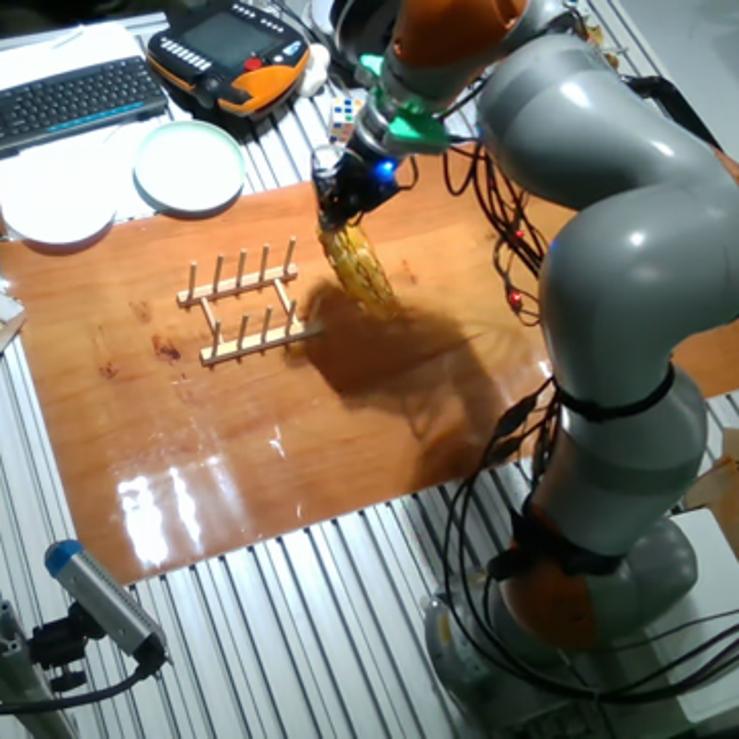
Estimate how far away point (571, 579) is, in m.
0.927
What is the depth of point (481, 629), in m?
1.171
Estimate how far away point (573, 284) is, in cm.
76.4
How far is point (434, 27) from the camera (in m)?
0.992
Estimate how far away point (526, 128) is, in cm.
86.4
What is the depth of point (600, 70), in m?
0.866
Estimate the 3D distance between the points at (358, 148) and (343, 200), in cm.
8.9
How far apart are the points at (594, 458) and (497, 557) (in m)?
0.183
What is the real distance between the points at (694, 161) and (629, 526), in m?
0.342
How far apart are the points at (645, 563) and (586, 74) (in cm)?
49.7
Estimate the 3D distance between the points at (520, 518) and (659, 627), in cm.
18.2
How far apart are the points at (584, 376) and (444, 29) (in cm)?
41.6
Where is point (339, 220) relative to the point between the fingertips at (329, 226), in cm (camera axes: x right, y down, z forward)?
1.4, -0.7, -0.8
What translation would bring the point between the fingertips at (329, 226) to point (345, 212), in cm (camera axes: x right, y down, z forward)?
2.1, -1.6, -2.4
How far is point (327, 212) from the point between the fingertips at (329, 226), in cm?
4.0
